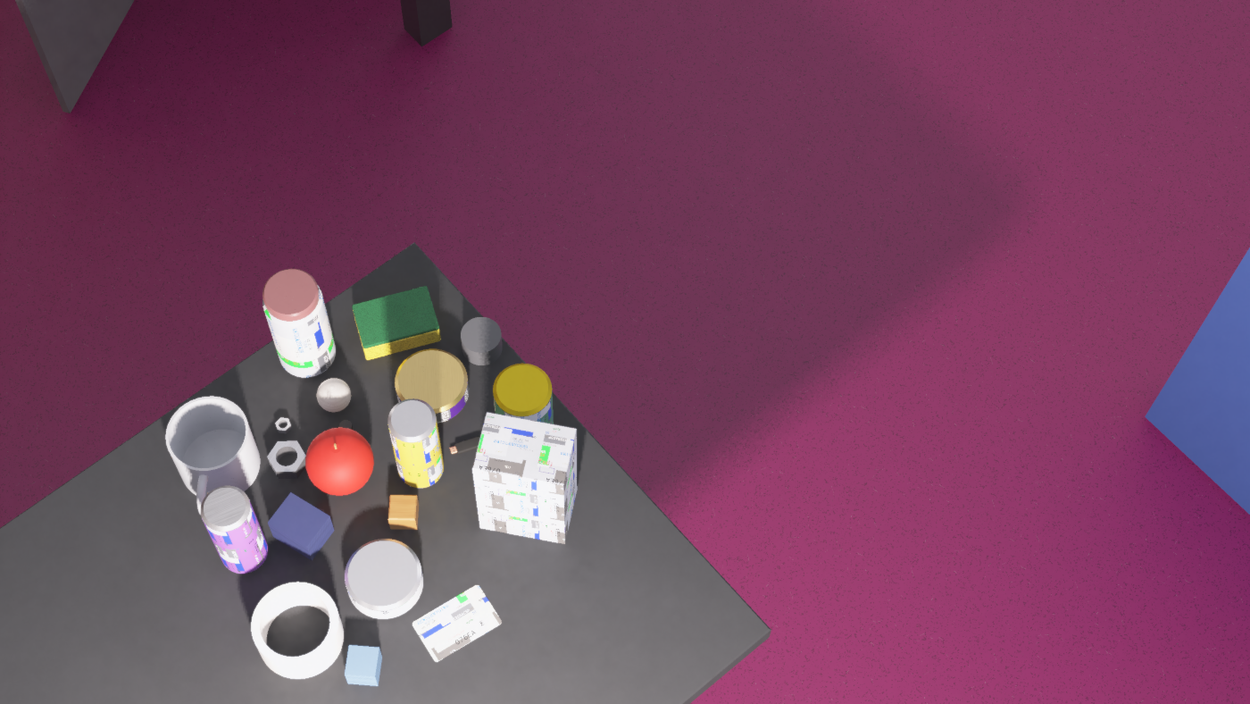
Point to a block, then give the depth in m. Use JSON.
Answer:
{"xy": [301, 526], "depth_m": 2.070}

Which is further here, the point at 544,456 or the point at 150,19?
the point at 150,19

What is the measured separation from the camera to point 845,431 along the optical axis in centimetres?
316.2

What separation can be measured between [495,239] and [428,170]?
0.194m

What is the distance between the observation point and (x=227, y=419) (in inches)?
84.27

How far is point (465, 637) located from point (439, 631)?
3.0cm

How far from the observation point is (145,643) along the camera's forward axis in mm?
2049

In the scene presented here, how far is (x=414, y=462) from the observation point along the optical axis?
2072mm

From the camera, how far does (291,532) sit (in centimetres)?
206.7

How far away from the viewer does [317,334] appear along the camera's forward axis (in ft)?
6.971

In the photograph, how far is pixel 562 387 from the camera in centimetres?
319.1

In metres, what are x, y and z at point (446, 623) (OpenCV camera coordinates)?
(-0.198, 0.301, 2.065)

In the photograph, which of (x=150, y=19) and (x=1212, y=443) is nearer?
(x=1212, y=443)

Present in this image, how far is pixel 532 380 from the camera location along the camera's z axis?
6.797 ft

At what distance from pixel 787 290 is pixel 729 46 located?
540 millimetres

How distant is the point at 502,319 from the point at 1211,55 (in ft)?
4.781

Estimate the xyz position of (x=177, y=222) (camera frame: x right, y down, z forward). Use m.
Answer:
(-0.803, -0.231, 3.328)

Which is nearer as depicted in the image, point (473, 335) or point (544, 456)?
point (544, 456)
